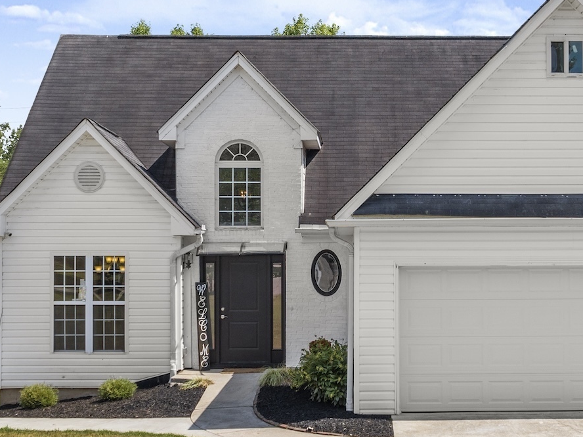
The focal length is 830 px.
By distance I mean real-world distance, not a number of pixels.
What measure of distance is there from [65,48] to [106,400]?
1068cm

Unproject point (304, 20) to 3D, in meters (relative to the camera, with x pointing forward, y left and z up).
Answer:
(42.77, -0.77, 10.01)

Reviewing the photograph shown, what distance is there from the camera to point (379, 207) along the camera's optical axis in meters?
14.1

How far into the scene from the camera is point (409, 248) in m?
14.1

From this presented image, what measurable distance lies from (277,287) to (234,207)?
6.82 feet

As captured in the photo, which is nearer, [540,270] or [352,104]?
[540,270]

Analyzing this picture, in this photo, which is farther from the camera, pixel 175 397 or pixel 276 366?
pixel 276 366

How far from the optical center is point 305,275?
1900 centimetres

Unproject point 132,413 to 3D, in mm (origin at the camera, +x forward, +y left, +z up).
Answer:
(15201, 2821, -3504)

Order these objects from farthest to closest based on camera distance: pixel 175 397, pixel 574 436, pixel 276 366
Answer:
pixel 276 366 > pixel 175 397 > pixel 574 436

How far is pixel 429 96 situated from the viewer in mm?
21532

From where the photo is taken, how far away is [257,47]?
22.8 metres

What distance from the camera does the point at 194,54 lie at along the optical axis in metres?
22.9

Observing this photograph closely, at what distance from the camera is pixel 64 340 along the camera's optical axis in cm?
1817

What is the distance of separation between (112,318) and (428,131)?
26.3 feet

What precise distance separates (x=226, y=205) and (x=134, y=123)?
3.62 meters

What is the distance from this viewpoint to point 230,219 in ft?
63.2

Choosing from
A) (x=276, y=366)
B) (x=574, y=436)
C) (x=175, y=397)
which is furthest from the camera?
(x=276, y=366)

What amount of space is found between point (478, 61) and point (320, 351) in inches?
413

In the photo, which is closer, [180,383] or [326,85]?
[180,383]

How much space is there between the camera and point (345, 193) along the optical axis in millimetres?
19491

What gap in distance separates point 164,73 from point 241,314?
7.10 meters

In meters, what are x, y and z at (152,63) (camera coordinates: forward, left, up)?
(22.71, 3.62, 4.10)
